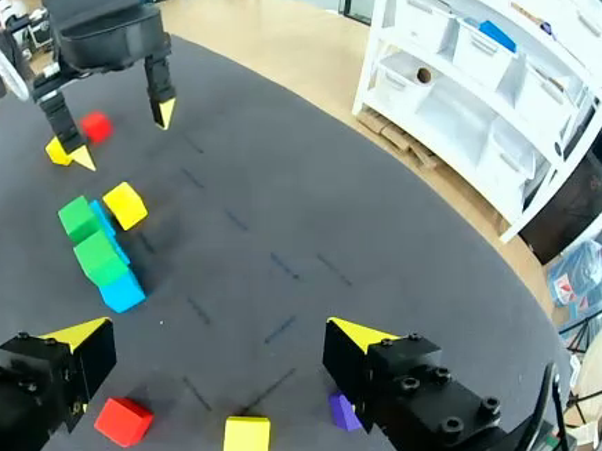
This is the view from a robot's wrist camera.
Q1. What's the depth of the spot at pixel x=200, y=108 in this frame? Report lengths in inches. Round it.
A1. 15 in

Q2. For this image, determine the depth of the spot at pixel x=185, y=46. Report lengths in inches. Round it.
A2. 19 in

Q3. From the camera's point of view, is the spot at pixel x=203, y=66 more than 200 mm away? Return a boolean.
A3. True

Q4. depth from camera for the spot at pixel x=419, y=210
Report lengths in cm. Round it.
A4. 33 cm

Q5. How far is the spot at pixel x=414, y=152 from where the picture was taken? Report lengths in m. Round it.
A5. 1.48 m

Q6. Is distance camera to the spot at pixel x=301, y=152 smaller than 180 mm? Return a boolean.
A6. False

